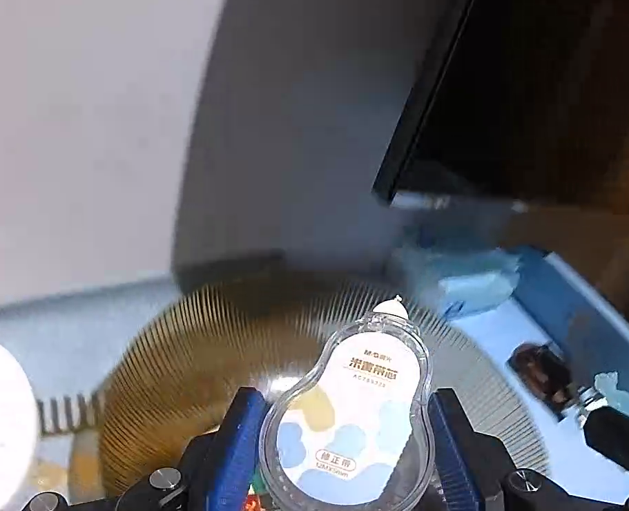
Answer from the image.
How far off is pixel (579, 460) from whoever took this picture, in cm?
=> 31.9 centimeters
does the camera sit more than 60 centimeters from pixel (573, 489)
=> no
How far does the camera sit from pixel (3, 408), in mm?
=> 208 millimeters
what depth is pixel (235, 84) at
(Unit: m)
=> 0.267 meters
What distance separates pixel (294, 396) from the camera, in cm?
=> 11.2 centimeters
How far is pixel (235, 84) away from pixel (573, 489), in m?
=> 0.434 meters
